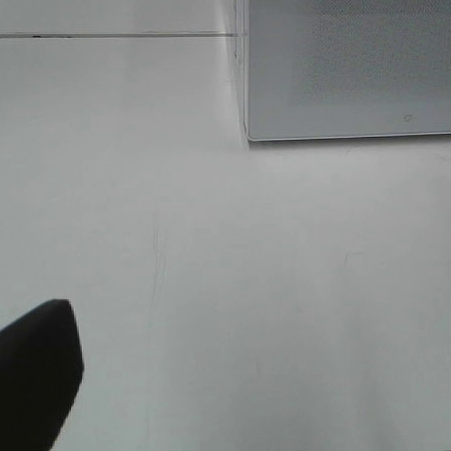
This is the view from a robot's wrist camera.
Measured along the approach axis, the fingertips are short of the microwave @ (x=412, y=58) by 39.4 centimeters.
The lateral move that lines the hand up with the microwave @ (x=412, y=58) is 13.3 centimeters right.
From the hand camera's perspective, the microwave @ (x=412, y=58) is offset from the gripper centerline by 3.6 centimeters up.
